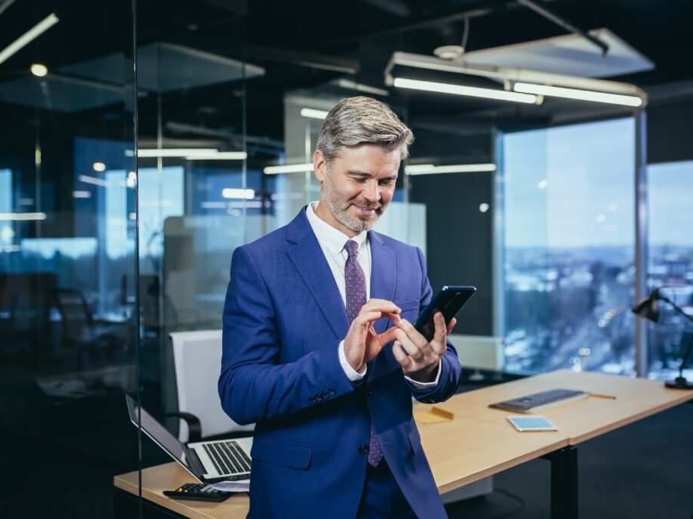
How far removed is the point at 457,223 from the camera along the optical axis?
7.33 m

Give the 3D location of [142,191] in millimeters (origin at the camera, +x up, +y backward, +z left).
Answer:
(520, -4964, 1563)

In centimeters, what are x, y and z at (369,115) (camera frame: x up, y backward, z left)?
(32, -141, -5)

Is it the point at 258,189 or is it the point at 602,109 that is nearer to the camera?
the point at 258,189

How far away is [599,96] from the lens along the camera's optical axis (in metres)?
4.88

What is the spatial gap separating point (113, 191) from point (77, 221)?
392 mm

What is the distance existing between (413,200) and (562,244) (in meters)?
2.16

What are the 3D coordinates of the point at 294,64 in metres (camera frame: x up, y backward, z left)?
(1.67, -5.49, 0.45)

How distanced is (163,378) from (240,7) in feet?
9.68

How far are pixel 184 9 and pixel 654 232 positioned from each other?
224 inches

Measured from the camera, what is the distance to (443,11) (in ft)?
17.3

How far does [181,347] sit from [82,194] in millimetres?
2666

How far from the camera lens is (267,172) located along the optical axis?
542cm

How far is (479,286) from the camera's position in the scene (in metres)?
7.51

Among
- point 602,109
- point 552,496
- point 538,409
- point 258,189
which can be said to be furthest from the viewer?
point 602,109

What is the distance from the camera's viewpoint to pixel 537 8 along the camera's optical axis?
471cm

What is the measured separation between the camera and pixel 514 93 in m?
4.93

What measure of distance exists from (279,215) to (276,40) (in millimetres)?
1529

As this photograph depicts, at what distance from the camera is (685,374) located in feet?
24.1

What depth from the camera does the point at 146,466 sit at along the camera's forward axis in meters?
4.34

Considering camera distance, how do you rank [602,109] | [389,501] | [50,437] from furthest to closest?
[602,109], [50,437], [389,501]

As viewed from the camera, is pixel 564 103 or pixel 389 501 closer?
pixel 389 501

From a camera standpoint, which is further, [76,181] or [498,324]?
[498,324]
